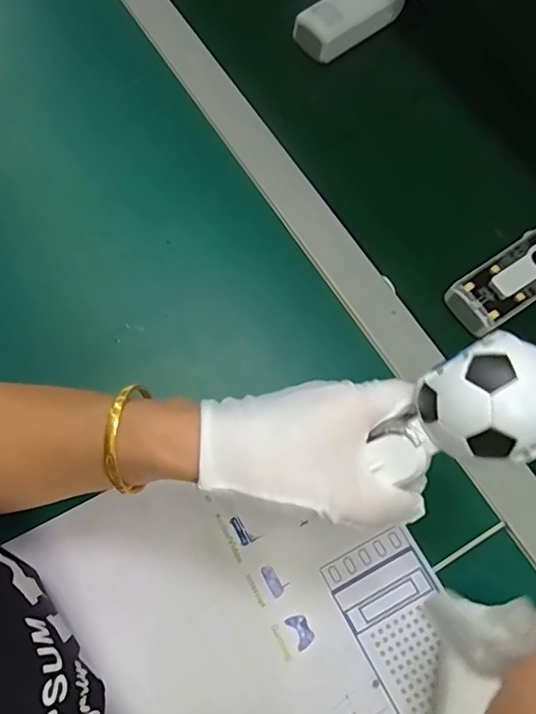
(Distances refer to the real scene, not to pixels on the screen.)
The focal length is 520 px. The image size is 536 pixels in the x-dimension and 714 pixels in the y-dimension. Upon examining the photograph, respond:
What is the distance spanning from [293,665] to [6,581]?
200mm

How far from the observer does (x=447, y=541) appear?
0.38m

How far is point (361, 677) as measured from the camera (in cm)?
34.0

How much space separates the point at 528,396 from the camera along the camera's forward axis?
0.767 feet

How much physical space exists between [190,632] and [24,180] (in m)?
0.47

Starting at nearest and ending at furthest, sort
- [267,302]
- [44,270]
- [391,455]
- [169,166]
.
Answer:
1. [391,455]
2. [44,270]
3. [169,166]
4. [267,302]

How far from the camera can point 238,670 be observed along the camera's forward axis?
335 millimetres

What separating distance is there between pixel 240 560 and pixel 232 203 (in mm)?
632

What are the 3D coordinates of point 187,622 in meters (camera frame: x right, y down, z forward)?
(-0.055, 0.178, 0.342)

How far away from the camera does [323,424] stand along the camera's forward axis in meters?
0.25

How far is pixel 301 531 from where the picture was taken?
0.37 meters

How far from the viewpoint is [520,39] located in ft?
2.23

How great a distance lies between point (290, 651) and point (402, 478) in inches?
6.49

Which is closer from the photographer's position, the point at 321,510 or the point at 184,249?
the point at 321,510

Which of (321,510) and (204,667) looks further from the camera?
(204,667)

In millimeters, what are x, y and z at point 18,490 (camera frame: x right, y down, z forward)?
(-148, 79, 294)

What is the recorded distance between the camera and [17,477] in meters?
0.29

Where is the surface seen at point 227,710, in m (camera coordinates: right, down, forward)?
(-0.027, 0.227, 0.327)

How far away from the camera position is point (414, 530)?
375 mm

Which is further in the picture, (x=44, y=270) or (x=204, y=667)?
(x=44, y=270)

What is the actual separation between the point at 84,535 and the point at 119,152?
1.858 ft

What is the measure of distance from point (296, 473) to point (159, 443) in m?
0.07

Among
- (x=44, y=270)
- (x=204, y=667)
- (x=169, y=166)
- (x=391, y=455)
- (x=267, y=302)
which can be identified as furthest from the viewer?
(x=267, y=302)
